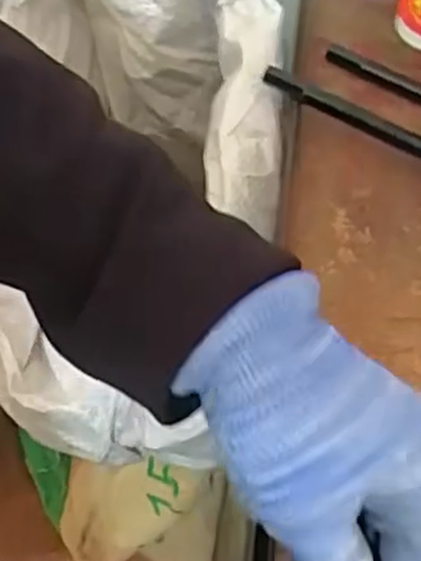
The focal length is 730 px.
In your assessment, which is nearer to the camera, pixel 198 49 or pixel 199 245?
pixel 199 245

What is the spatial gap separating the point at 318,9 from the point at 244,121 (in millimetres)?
136

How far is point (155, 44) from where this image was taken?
56.7cm

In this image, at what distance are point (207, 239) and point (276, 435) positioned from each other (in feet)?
0.22

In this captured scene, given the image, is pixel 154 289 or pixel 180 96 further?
pixel 180 96

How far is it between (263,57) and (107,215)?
0.987ft

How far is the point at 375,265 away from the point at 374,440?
22.0 centimetres

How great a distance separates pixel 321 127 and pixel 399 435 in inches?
11.48

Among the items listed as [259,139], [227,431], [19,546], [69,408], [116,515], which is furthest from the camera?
[19,546]

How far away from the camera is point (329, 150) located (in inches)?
18.12

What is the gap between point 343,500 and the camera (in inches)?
8.21

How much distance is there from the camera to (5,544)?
671 mm

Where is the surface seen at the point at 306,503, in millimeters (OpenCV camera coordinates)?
(28, 65, 208)

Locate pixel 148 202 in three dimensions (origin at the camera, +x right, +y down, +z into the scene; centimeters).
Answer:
(-1.9, -2.4, 23.5)

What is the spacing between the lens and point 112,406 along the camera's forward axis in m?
0.43

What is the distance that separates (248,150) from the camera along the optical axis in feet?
1.60

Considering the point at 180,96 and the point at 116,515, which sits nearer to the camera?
the point at 116,515

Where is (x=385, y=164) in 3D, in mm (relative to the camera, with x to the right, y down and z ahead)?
(108, -71, 450)

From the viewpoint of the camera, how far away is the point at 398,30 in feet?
1.75

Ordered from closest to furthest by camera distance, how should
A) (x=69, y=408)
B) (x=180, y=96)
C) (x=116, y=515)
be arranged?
1. (x=69, y=408)
2. (x=116, y=515)
3. (x=180, y=96)

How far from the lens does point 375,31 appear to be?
1.822 ft

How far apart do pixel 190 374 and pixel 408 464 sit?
71mm

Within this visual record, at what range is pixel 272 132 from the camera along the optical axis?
479 millimetres
